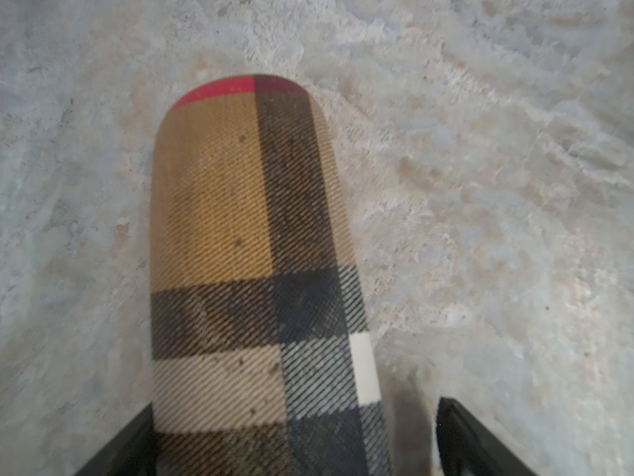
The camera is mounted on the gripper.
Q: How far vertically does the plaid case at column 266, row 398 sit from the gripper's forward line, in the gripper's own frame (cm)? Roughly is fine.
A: Up 2 cm
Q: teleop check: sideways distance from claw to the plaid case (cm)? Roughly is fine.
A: Left 1 cm
